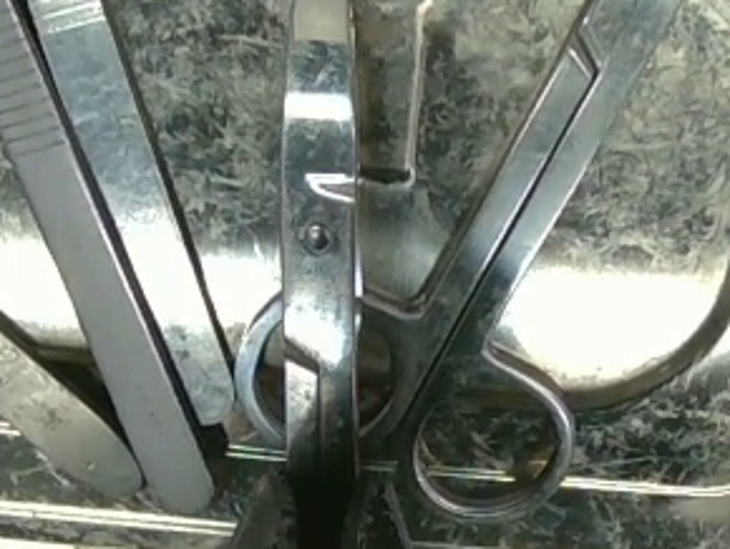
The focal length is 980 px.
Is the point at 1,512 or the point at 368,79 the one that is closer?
the point at 368,79

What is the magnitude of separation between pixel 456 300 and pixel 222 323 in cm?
3.5

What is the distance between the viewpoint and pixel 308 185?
0.12 m

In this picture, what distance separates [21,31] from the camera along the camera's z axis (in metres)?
0.13

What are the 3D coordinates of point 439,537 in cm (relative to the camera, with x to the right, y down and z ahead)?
(1.2, 4.2, 15.5)

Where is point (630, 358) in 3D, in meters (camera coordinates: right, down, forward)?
(0.040, 0.013, 0.145)

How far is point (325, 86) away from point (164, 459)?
68 millimetres

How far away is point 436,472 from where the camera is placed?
0.15m

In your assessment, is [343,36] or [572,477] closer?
[343,36]

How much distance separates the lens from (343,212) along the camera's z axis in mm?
121

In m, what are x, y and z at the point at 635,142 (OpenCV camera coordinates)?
(0.037, -0.018, 0.135)

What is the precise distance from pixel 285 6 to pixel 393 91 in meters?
0.02

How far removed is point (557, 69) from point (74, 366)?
0.08 meters

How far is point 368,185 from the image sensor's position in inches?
5.44

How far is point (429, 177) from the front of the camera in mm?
137

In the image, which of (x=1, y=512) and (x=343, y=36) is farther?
(x=1, y=512)

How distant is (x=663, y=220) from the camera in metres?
0.14

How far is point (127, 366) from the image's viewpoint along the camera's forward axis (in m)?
0.15

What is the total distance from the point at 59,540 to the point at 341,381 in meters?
0.07

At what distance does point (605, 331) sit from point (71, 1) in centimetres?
8.7

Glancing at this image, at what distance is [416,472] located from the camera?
0.497 feet
